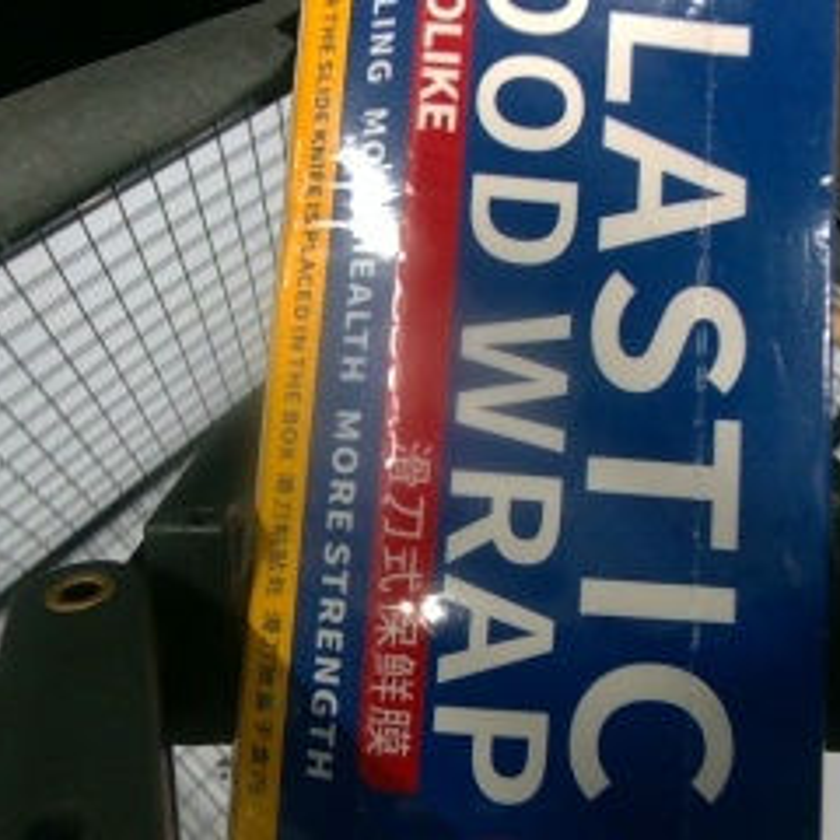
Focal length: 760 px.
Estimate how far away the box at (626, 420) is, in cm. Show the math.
Real size ≈ 4.8 cm
Opposite edges: (266, 415), (830, 424)
Size in the image = √((830 − 266)² + (424 − 415)²) = 564 px
Depth = focal length × real size / size in the image = 760 × 4.8 / 564 = 6.5 cm
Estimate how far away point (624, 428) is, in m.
0.064
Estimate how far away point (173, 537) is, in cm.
6.4
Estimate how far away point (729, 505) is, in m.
0.064
